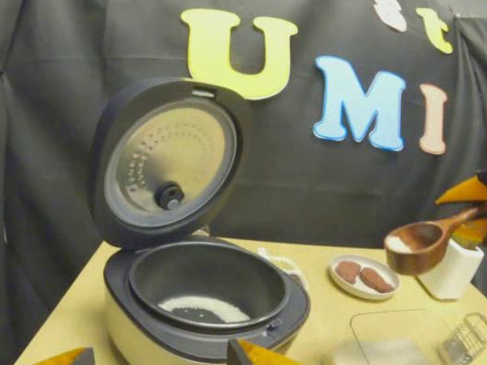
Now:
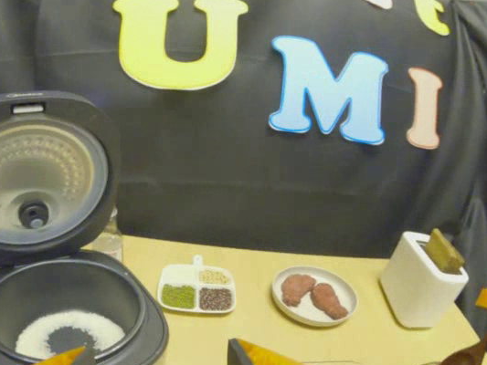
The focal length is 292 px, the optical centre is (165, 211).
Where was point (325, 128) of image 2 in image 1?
[357, 136]
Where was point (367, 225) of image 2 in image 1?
[391, 221]
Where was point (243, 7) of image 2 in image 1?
[294, 29]
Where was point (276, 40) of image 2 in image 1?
[319, 59]
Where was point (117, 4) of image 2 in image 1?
[184, 15]
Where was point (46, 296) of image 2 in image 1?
[163, 280]
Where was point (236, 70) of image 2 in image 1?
[288, 84]
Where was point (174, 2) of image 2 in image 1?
[235, 19]
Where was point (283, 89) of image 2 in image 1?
[325, 102]
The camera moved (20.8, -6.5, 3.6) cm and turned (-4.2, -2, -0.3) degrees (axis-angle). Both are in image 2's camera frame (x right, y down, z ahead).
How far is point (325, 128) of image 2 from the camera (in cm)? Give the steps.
Same point in image 1: (357, 136)
Lens distortion: too large to triangulate
Estimated depth ~ 67.0 cm
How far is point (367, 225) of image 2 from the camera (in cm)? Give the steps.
Same point in image 1: (391, 221)
Lens distortion: too large to triangulate
Estimated depth ~ 76.7 cm
